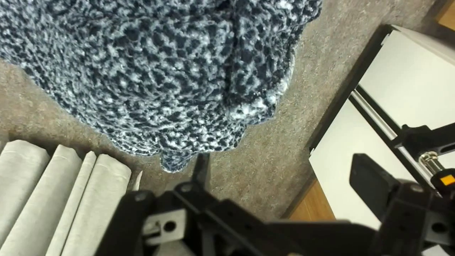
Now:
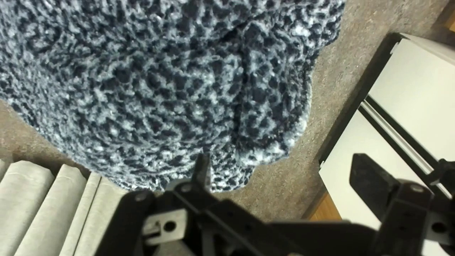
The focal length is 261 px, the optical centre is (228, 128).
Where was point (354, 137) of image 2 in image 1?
[344, 126]
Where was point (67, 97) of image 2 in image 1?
[83, 54]
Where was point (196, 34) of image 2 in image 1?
[195, 1]
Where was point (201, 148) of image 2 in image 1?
[196, 106]
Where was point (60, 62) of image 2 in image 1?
[77, 23]
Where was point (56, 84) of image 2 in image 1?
[73, 42]
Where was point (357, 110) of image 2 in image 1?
[347, 99]
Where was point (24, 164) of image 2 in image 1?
[20, 143]
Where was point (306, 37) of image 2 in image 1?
[289, 10]
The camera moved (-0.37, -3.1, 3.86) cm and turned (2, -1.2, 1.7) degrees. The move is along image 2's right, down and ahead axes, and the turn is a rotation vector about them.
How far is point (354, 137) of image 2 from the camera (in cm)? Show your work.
In image 1: (344, 126)
Lens distortion: small
Without the rotation = (344, 126) rotated by (-2, 1.2, -1.7) degrees = (351, 132)
Disparity in y = 132 − 137 = -5 px, too small to triangulate
Depth ≈ 129.6 cm
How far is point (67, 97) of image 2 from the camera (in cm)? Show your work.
In image 1: (83, 54)
Lens distortion: small
Without the rotation = (83, 54) rotated by (-2, 1.2, -1.7) degrees = (89, 69)
Disparity in y = 69 − 97 = -28 px
Pixels from centre = 69 − 128 = -59 px
Depth = (focal length × move down − pixels from centre × move ahead) ÷ disparity = (261 × (-3.1) − (-59) × 3.86) ÷ (-28) = (-809.1 − (-227.74)) ÷ (-28) = -581.36 ÷ (-28) = 20.8 cm
